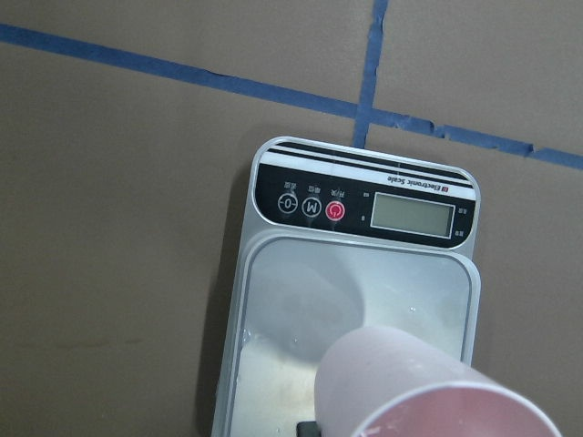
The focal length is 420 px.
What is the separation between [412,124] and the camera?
28.4 centimetres

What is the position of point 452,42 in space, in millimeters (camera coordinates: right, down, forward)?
(109, -121, 287)

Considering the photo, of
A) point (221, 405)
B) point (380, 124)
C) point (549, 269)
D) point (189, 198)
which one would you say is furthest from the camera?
point (549, 269)

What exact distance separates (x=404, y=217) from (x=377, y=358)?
108mm

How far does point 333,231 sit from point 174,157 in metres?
0.106

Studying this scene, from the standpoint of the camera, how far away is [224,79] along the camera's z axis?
0.851ft

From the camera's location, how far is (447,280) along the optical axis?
0.834 ft

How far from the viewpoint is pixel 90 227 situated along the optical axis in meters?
0.248

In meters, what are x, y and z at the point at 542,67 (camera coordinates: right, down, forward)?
(0.178, -0.109, 0.300)

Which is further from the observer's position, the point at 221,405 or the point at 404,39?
the point at 404,39

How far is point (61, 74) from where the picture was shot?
0.794 ft

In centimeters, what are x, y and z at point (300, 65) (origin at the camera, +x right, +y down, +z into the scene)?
(0.5, -9.9, 26.8)

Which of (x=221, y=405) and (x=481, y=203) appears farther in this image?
(x=481, y=203)

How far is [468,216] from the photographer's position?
271mm

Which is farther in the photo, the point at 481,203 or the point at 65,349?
the point at 481,203

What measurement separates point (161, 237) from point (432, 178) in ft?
0.560

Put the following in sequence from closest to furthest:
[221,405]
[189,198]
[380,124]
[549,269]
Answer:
1. [221,405]
2. [189,198]
3. [380,124]
4. [549,269]

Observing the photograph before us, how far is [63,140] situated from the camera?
0.799 ft

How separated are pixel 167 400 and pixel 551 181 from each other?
11.89 inches

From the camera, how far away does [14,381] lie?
24.4cm

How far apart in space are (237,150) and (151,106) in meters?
0.056

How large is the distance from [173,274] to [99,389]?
0.080 meters

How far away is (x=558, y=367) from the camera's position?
31.4 cm
